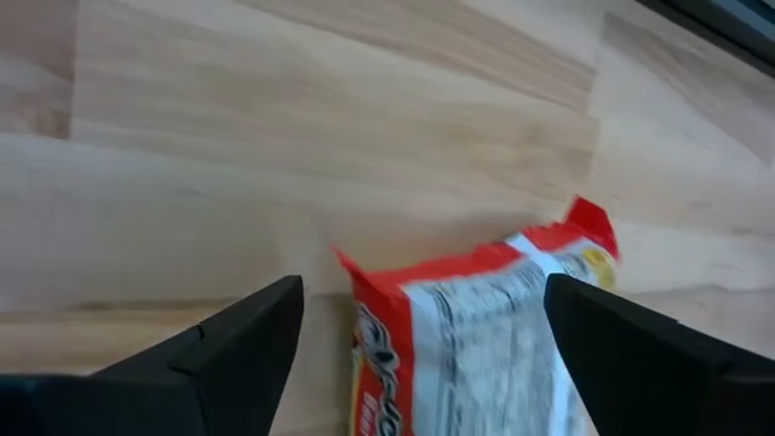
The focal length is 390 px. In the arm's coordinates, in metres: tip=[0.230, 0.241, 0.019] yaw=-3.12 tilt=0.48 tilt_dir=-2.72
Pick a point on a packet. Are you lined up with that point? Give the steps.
Packet: at (472, 339)
Where the gripper would land: (427, 290)
Gap right in the image ~ 0.007 m
Gap up in the image ~ -0.010 m
Image right, in the arm's axes = (cos(yaw), sin(yaw)) = (cos(-3.12), sin(-3.12)) = (-1.000, -0.022)
Image up, in the arm's axes = (-sin(yaw), cos(yaw)) = (0.022, -1.000)
Move = gap right * image right + gap up * image up = 0.007 * (-1.000, -0.022) + (-0.010) * (0.022, -1.000) = (-0.007, 0.010) m
New position = tip + move = (0.230, 0.241) + (-0.007, 0.010) = (0.223, 0.251) m
Length of the move = sqrt((-0.007)**2 + 0.010**2) = 0.012 m
Lined up (within 0.02 m)? 0.012 < 0.02, so yes
